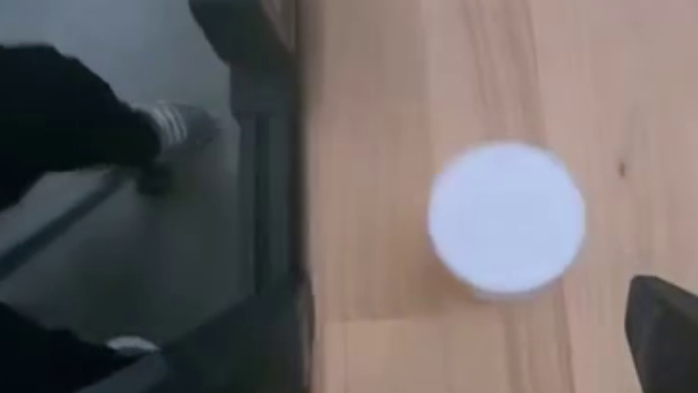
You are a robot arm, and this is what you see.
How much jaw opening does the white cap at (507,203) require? About 4.5 centimetres.
